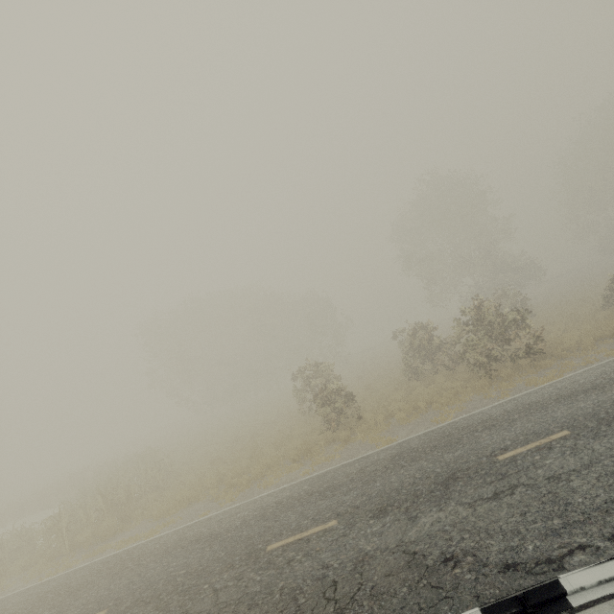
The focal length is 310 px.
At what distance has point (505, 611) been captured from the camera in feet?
11.1

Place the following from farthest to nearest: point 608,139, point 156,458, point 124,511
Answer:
point 608,139
point 156,458
point 124,511

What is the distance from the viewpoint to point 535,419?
27.5 feet

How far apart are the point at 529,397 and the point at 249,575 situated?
31.7 ft

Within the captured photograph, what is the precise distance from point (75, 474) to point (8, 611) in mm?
26725

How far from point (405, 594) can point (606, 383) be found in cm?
857

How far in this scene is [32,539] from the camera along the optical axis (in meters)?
15.2

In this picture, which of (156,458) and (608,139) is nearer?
(156,458)

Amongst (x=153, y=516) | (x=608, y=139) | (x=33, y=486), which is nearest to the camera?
(x=153, y=516)

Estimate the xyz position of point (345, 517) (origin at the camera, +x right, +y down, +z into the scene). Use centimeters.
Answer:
(92, 498, 727)

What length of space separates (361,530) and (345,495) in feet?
5.66

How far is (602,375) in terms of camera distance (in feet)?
31.3

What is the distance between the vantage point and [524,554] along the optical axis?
183 inches

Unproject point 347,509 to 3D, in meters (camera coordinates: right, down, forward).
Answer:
(1.00, 5.00, 7.56)

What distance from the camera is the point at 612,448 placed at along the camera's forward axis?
20.0ft

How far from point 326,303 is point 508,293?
25.3 metres

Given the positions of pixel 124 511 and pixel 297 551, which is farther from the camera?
pixel 124 511

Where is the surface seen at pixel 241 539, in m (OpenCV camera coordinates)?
(-1.74, 6.17, 8.14)

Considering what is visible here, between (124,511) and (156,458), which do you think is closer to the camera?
(124,511)
